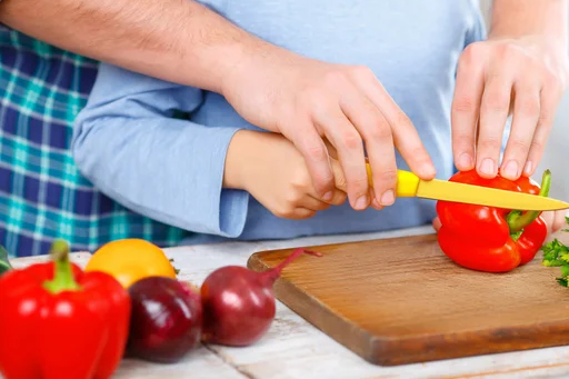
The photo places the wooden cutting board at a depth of 98.3 cm.
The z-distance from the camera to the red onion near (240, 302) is 89.8 cm.
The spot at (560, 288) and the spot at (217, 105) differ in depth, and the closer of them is the spot at (560, 288).
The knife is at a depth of 108.3 cm.
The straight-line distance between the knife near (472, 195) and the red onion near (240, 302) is 26.4 cm.
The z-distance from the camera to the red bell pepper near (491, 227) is 109.1 cm.
